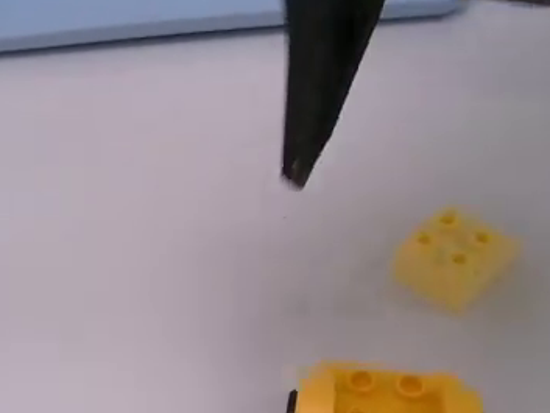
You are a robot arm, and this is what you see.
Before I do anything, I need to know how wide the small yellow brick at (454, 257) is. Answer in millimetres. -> roughly 38 millimetres
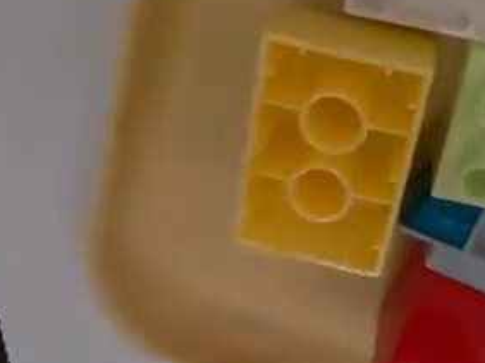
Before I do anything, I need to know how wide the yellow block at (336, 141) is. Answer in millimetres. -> roughly 34 millimetres
